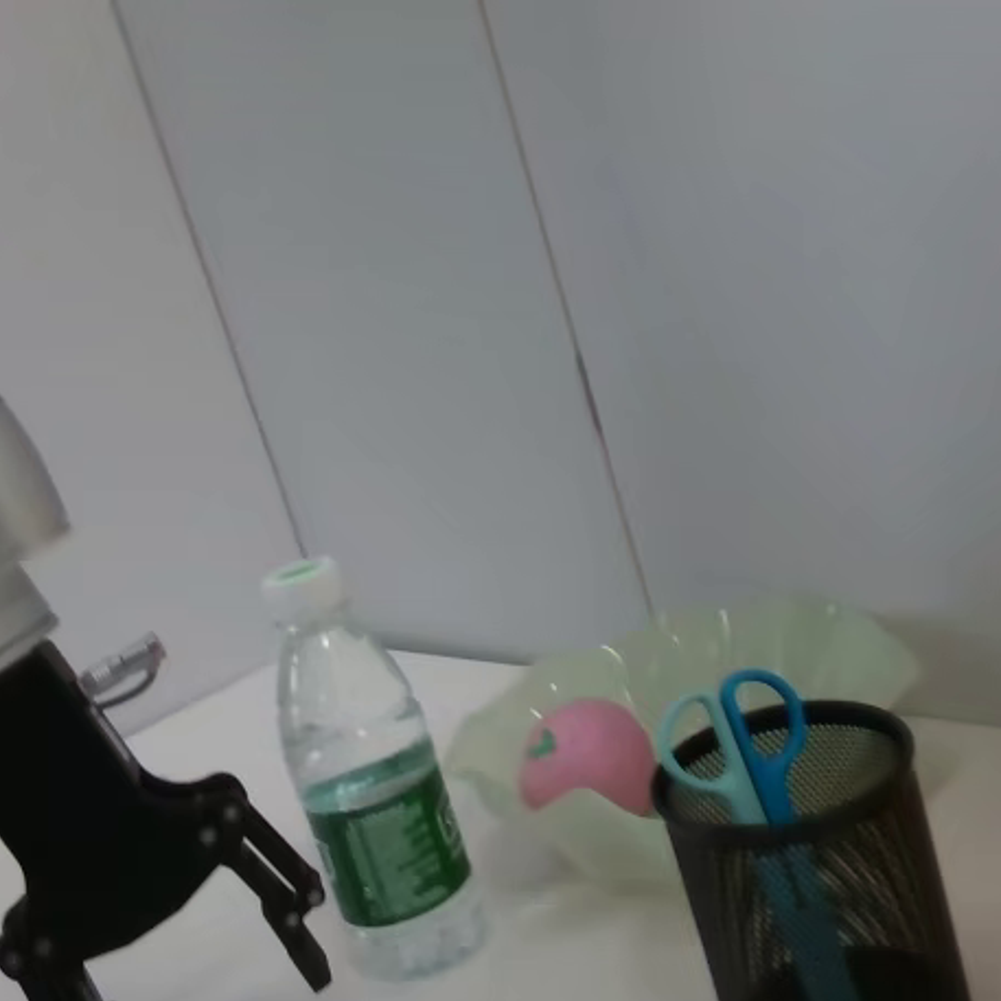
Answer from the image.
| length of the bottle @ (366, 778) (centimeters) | 18.0 |
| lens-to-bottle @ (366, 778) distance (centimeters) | 53.4 |
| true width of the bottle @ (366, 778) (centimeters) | 5.8 |
